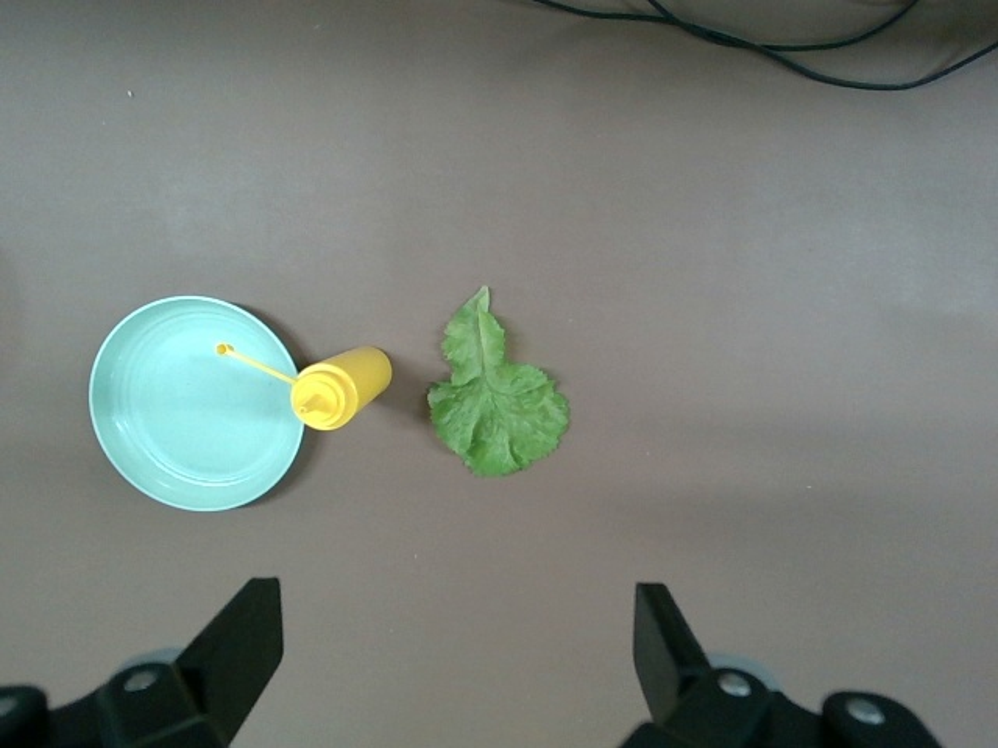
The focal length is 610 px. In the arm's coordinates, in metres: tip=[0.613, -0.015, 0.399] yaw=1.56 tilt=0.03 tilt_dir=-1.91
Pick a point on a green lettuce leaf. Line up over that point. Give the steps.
Green lettuce leaf: at (501, 413)
Spot straight below the gripper: (499, 397)
Error right in the picture ≈ 0.001 m
Error up in the picture ≈ -0.016 m
Picture right, in the arm's axes = (cos(yaw), sin(yaw)) = (cos(1.56), sin(1.56)) = (0.011, 1.000)
Picture up, in the arm's axes = (-sin(yaw), cos(yaw)) = (-1.000, 0.011)
Move = error right · picture right + error up · picture up = 0.001 · (0.011, 1.000) + (-0.016) · (-1.000, 0.011) = (0.016, 0.001) m
New position = tip + move = (0.613, -0.015) + (0.016, 0.001) = (0.629, -0.014) m
Length of the move = √(0.016² + 0.001²) = 0.016 m
Already lined up (within 0.02 m)? 0.016 < 0.02, so yes
